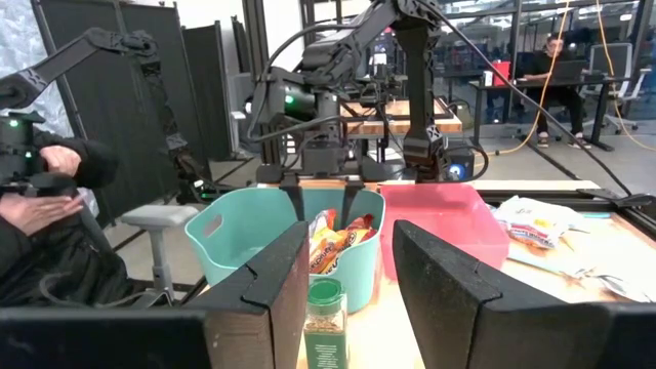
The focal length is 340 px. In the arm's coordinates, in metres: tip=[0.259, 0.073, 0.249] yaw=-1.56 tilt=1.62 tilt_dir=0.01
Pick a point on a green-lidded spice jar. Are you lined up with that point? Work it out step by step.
Green-lidded spice jar: pixel (324, 328)
Spot straight below the gripper: below the image
Offset right in the image: about -0.033 m
Offset up in the image: about 0.167 m
Image right, in the arm's axes = (cos(yaw), sin(yaw)) = (cos(-1.56), sin(-1.56)) = (0.011, -1.000)
Image up, in the arm's axes = (-sin(yaw), cos(yaw)) = (1.000, 0.011)
Move = offset right * image right + offset up * image up = -0.033 * (0.011, -1.000) + 0.167 * (1.000, 0.011) = (0.167, 0.035) m
Target = tip + move = (0.259, 0.073) + (0.167, 0.035) = (0.426, 0.108) m
Distance to move = sqrt(0.167^2 + 0.035^2) = 0.171 m
Lined up (within 0.02 m)? 0.171 >= 0.02, so no
